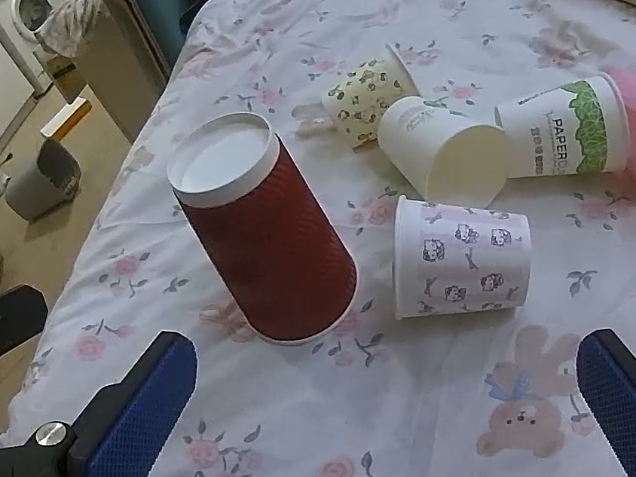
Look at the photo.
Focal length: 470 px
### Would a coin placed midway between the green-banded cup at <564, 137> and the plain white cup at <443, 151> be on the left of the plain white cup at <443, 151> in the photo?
no

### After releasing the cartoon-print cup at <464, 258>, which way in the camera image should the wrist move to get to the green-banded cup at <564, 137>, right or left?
right

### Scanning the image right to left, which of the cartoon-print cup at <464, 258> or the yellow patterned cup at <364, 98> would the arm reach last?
the yellow patterned cup

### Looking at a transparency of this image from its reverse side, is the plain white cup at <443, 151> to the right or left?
left

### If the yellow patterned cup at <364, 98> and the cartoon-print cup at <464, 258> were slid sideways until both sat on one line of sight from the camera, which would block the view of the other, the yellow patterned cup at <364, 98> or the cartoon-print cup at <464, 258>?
the cartoon-print cup

